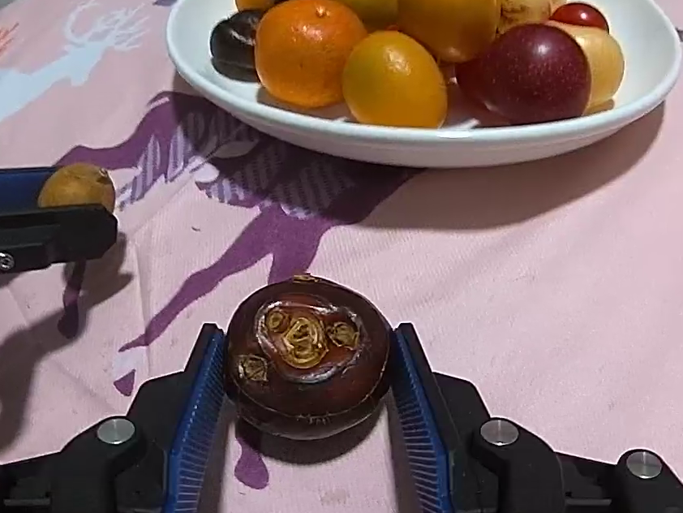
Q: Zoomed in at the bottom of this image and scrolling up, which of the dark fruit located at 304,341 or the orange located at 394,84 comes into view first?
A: the dark fruit
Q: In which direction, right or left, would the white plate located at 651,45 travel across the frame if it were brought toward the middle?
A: left
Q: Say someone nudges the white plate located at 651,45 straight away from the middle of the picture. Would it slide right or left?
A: right
